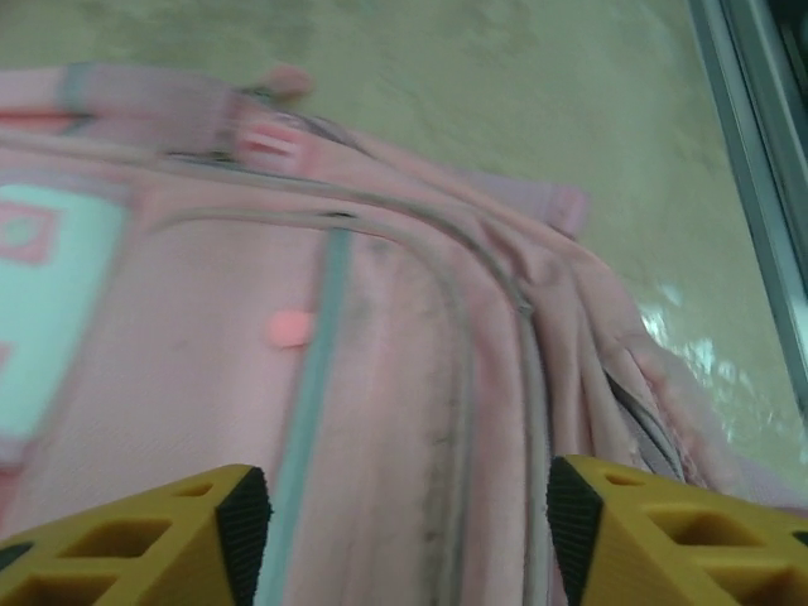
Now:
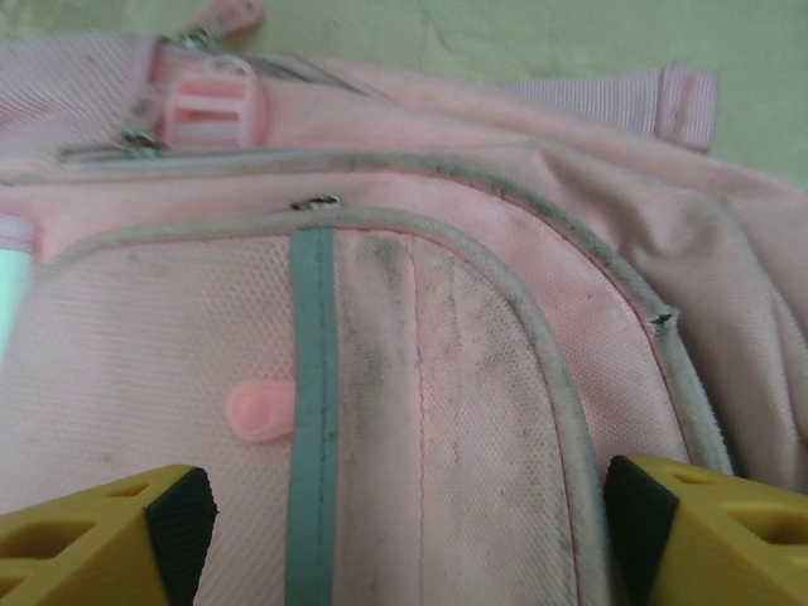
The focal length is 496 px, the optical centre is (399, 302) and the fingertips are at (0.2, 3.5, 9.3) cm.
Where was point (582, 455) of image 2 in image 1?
[466, 361]
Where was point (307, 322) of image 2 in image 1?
[325, 280]
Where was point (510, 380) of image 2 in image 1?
[436, 323]
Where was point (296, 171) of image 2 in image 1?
[328, 196]
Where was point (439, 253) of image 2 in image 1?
[410, 255]
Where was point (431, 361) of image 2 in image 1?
[395, 310]
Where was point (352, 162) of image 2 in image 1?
[364, 198]
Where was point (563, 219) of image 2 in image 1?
[479, 254]
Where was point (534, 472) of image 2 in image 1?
[442, 367]
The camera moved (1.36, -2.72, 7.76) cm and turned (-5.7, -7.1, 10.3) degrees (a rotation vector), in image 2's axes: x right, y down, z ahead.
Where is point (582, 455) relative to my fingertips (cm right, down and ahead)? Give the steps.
Same point in image 1: (466, 361)
Lens distortion: small
With the camera's turn undone = (466, 361) rotated by (5.7, 7.1, -10.3) degrees = (534, 294)
Disparity in y = 294 − 455 = -161 px
Pixels from centre = 294 − 302 = -8 px
Depth = (focal length × move down − pixels from centre × move ahead) ÷ disparity = (496 × (-2.72) − (-8) × 7.76) ÷ (-161) = (-1349.12 − (-62.08)) ÷ (-161) = -1287.04 ÷ (-161) = 8.0 cm
Right of the camera = (x − centre x) × depth ÷ focal length = (582 − 399) × 8.0 ÷ 496 = 3.0 cm
Down from the camera = (y − centre y) × depth ÷ focal length = (455 − 302) × 8.0 ÷ 496 = 2.5 cm
From the fingertips = (right, down, depth) − fingertips = (3.0, 2.5, 8.0) − (0.2, 3.5, 9.3) = (2.8, -1.0, -1.3) cm
If I closed now, would that point be between the fingertips? maybe
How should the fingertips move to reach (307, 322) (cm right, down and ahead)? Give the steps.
Same point in image 1: (325, 280)
Lens distortion: small
With the camera's turn undone = (325, 280) rotated by (5.7, 7.1, -10.3) degrees = (379, 239)
Disparity in y = 239 − 322 = -83 px
Pixels from centre = 239 − 302 = -63 px
Depth = (focal length × move down − pixels from centre × move ahead) ÷ disparity = (496 × (-2.72) − (-63) × 7.76) ÷ (-83) = (-1349.12 − (-488.88)) ÷ (-83) = -860.24 ÷ (-83) = 10.4 cm
Right of the camera = (x − centre x) × depth ÷ focal length = (307 − 399) × 10.4 ÷ 496 = -1.9 cm
Down from the camera = (y − centre y) × depth ÷ focal length = (322 − 302) × 10.4 ÷ 496 = 0.4 cm
From the fingertips = (right, down, depth) − fingertips = (-1.9, 0.4, 10.4) − (0.2, 3.5, 9.3) = (-2.1, -3.1, 1.1) cm
If I closed now, would that point be between the fingertips? no
